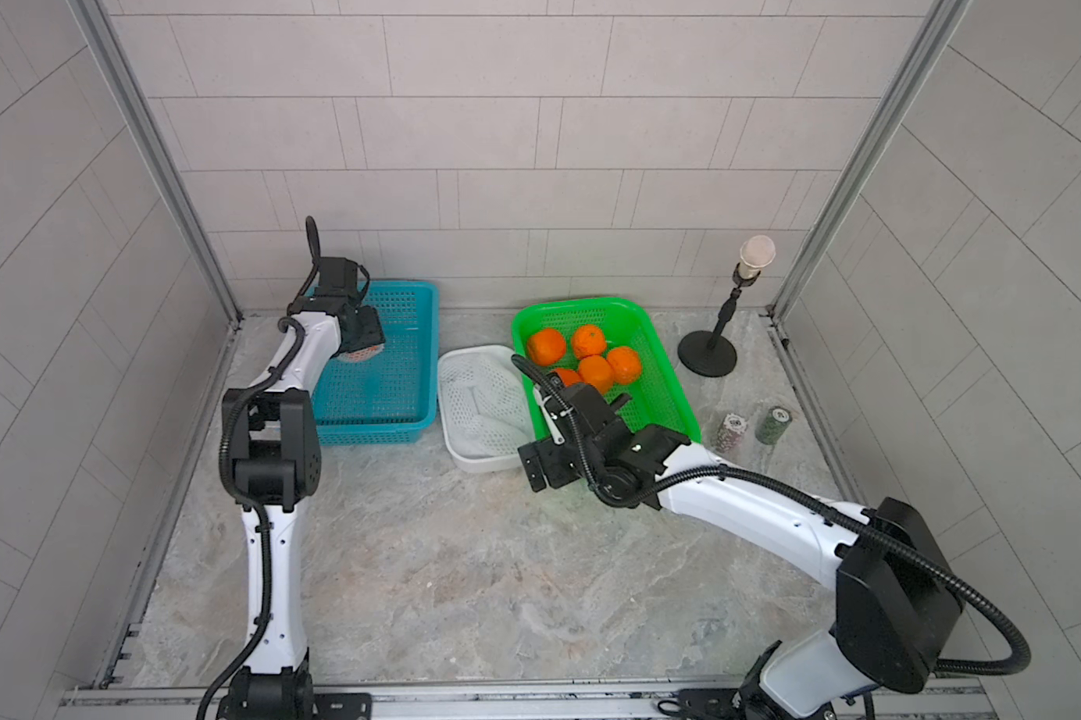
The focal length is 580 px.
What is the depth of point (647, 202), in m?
1.064
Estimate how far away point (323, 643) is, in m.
0.806
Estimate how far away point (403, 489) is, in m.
0.962
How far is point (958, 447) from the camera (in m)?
0.814
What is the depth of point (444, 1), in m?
0.807
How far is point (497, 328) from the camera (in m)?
1.198
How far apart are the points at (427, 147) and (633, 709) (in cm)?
90.0
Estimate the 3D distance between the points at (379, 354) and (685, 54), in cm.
68.9
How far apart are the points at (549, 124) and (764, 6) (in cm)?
34.0
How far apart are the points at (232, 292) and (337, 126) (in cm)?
44.8
